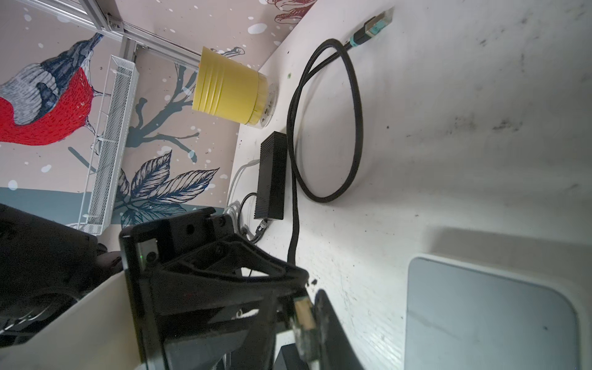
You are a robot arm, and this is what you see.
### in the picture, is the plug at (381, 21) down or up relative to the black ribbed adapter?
up

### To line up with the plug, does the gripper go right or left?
right

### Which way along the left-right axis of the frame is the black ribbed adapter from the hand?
left

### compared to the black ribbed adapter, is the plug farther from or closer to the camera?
closer

